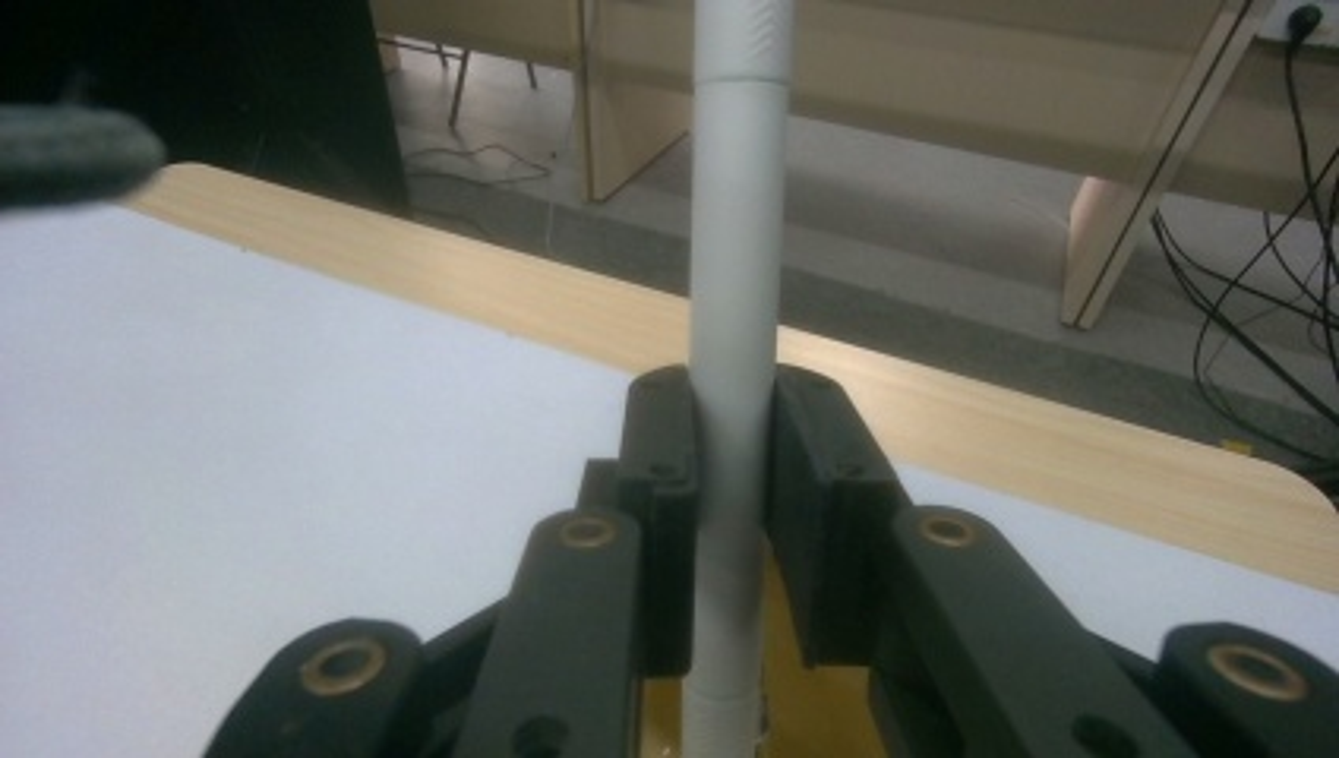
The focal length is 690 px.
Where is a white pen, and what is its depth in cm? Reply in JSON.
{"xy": [737, 238], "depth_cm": 8.4}
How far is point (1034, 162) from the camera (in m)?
1.338
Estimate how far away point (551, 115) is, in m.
2.218
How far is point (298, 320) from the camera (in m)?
0.374
